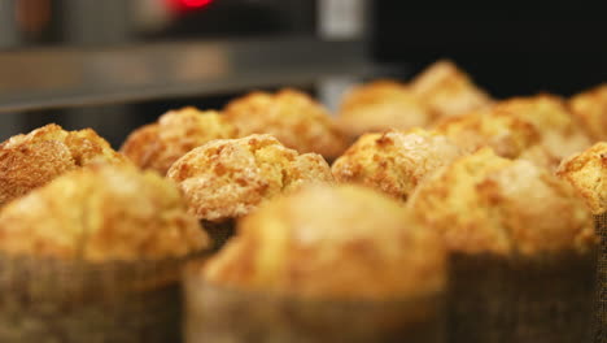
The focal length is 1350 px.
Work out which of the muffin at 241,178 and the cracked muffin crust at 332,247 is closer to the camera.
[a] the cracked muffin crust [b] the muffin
[a] the cracked muffin crust
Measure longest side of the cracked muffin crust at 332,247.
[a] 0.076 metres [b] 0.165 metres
[a] 0.076 metres
